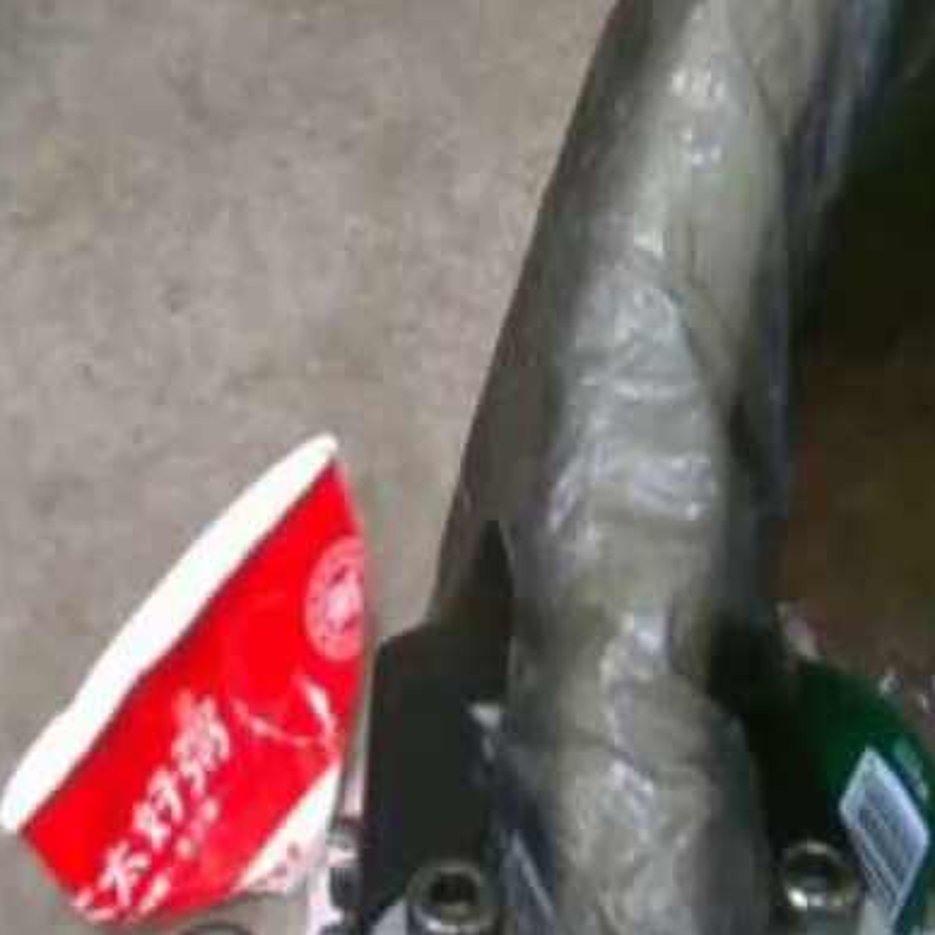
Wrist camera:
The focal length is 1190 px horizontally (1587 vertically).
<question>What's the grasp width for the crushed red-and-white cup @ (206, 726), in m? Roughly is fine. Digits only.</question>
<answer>0.10</answer>
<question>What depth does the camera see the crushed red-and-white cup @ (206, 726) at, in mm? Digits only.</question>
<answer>453</answer>
